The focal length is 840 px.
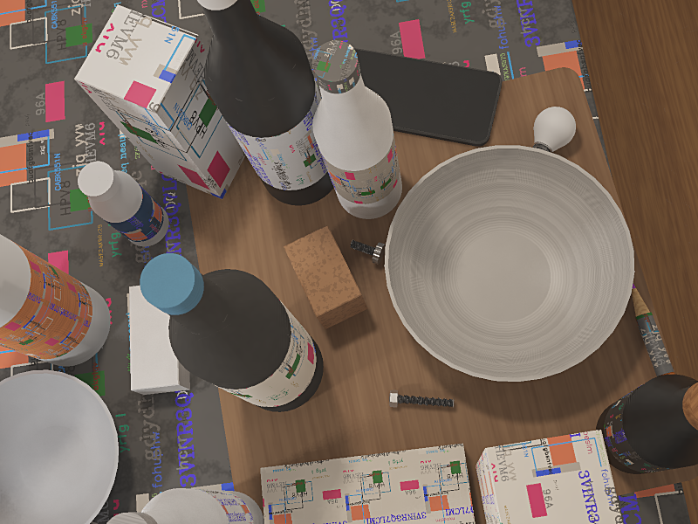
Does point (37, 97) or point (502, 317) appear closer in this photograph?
point (502, 317)

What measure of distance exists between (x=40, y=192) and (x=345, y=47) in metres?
0.399

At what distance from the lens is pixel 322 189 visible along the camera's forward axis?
0.754 meters

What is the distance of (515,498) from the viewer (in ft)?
1.502

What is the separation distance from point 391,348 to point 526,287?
127 millimetres

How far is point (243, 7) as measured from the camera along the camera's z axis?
1.698 feet

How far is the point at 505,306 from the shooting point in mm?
718

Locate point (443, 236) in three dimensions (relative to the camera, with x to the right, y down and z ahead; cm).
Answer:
(8.3, -2.3, 73.5)

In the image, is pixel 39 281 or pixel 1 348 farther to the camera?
pixel 1 348

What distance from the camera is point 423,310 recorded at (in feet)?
2.324

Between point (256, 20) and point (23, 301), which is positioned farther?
point (23, 301)

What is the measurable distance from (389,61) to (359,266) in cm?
20.0

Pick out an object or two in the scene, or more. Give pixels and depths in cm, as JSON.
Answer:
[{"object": "bottle", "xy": [354, 134], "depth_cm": 60.6}, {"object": "marker", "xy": [651, 336], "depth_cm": 68.7}, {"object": "phone", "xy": [434, 96], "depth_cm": 77.5}]

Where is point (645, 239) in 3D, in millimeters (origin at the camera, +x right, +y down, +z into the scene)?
(590, -44, 1670)

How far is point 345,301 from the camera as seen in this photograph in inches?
27.03

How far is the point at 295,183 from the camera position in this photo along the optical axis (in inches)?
28.29

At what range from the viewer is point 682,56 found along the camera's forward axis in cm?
176.8

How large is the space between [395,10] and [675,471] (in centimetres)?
48.5
